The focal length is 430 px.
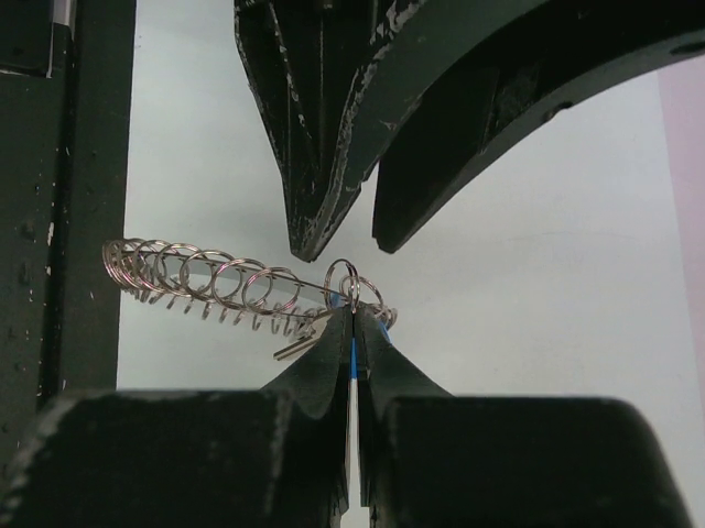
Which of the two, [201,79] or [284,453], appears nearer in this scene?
[284,453]

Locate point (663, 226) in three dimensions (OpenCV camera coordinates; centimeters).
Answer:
(42.2, -5.7, 58.7)

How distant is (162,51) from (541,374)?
0.462m

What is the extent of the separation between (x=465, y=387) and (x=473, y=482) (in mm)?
402

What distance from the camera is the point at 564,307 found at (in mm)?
481

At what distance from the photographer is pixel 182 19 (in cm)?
33.9

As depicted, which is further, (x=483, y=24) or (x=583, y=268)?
(x=583, y=268)

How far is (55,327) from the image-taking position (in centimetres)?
28.0

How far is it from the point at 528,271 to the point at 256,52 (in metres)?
0.405

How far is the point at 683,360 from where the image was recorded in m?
0.564

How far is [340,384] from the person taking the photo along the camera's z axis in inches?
3.35

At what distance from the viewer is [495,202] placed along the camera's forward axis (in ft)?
1.496

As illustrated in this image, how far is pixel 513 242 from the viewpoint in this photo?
46.1 cm

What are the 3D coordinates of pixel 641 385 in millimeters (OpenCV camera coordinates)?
(348, 145, 521)

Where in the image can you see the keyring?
(203, 284)

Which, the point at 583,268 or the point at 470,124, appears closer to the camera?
the point at 470,124

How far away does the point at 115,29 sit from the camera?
320 mm

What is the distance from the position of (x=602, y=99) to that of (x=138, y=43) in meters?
0.548
